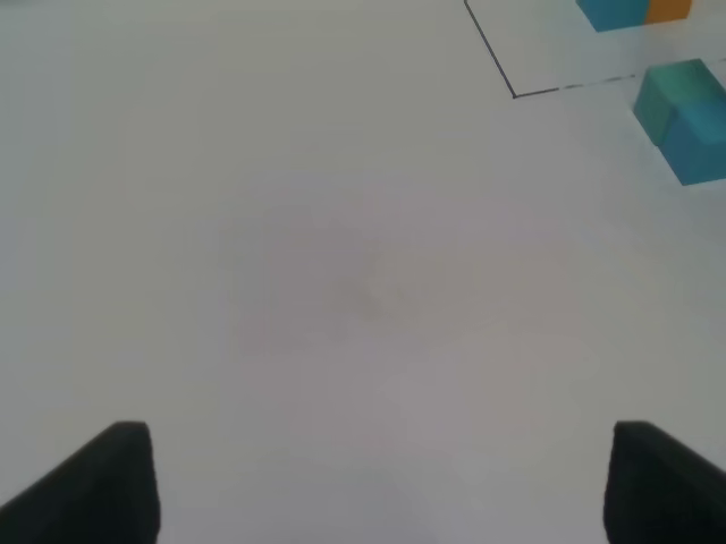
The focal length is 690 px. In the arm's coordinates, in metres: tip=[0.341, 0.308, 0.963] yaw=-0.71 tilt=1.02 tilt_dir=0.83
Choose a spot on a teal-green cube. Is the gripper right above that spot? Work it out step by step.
Teal-green cube: pixel (678, 84)
Where the gripper would land: below the image
Error right in the image: about 0.222 m
Error up in the image: about 0.334 m
Image right, in the arm's axes = (cos(yaw), sin(yaw)) = (cos(-0.71), sin(-0.71)) = (0.758, -0.652)
Image up, in the arm's axes = (-sin(yaw), cos(yaw)) = (0.652, 0.758)
Move = error right * image right + error up * image up = 0.222 * (0.758, -0.652) + 0.334 * (0.652, 0.758) = (0.386, 0.108) m
New position = tip + move = (0.341, 0.308) + (0.386, 0.108) = (0.727, 0.416) m
Distance to move = sqrt(0.386^2 + 0.108^2) = 0.401 m
Lined up (within 0.02 m)? 0.401 >= 0.02, so no
